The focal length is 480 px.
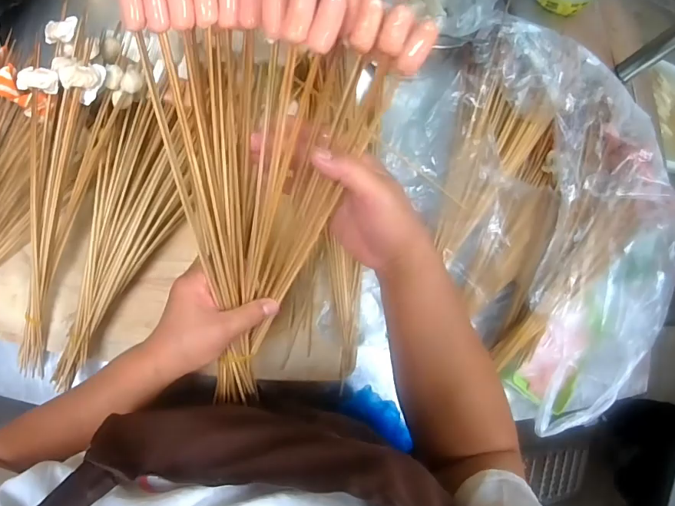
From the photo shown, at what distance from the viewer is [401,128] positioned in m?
0.59

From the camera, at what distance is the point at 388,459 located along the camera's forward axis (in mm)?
283

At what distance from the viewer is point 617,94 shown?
1.978 ft

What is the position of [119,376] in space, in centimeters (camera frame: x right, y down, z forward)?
(-17.4, 10.8, 35.3)

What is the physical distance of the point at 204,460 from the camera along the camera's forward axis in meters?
0.25

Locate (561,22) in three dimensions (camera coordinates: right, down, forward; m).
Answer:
(0.438, -0.401, 0.739)

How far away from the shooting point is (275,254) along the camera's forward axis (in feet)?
1.29

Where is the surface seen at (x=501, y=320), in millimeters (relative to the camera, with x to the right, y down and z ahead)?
(217, 93, 597)

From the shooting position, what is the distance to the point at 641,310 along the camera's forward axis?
496 mm

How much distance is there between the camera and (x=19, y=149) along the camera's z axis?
1.469ft

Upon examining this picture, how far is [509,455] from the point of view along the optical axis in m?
0.36

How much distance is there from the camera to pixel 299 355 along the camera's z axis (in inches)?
21.26
